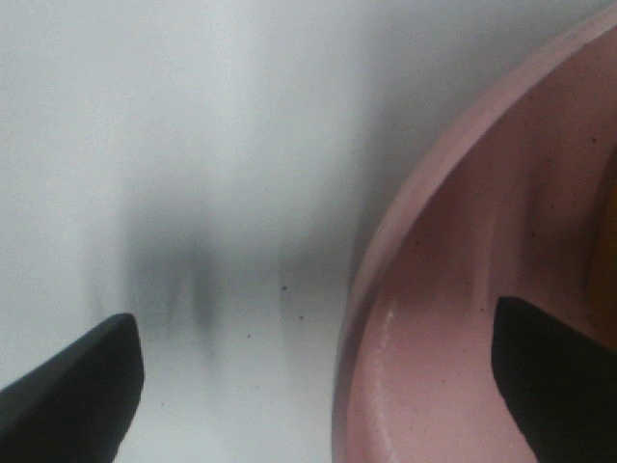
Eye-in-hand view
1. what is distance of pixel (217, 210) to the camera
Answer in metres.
About 0.128 m.
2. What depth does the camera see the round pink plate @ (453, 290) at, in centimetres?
About 13.1 cm.
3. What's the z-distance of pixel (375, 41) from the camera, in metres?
About 0.123 m.
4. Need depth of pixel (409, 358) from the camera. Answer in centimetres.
About 13.5 cm.
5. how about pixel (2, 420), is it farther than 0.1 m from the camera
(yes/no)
No.
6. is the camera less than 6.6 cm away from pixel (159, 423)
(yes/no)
No.
